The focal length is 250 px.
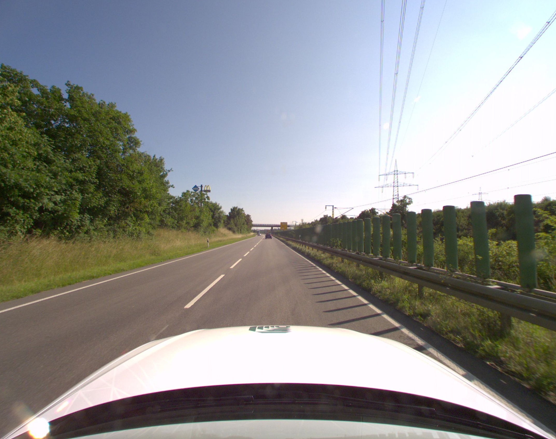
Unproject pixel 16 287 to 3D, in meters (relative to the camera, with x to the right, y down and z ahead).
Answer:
(-8.06, 2.07, 7.30)

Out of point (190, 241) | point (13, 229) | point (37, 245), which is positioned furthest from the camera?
point (190, 241)

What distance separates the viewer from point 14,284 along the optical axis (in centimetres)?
779

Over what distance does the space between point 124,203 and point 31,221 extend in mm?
9061

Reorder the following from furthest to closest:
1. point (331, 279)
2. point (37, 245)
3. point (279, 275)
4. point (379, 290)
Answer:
1. point (37, 245)
2. point (279, 275)
3. point (331, 279)
4. point (379, 290)

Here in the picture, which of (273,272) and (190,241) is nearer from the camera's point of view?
(273,272)

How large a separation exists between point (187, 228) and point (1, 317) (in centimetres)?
2994

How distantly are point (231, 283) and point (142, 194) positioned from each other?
51.5 feet

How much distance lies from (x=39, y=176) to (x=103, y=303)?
8.09 m

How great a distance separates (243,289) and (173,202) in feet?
82.1

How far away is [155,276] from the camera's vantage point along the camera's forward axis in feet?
30.6

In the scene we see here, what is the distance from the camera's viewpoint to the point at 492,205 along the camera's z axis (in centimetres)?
4367

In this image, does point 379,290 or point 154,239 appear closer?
point 379,290

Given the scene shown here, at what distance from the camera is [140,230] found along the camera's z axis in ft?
63.1

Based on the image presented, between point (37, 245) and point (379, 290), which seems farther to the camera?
point (37, 245)

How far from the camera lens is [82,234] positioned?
13088mm

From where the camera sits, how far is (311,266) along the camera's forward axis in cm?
1157

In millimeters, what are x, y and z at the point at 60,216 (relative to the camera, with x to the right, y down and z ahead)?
(-10688, -143, 11913)

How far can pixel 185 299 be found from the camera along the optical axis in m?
5.85

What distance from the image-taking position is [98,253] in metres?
12.8

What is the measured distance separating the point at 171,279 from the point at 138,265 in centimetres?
470

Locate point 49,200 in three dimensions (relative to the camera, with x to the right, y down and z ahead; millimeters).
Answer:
(-10914, -896, 11552)

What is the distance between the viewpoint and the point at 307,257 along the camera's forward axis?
51.6 feet
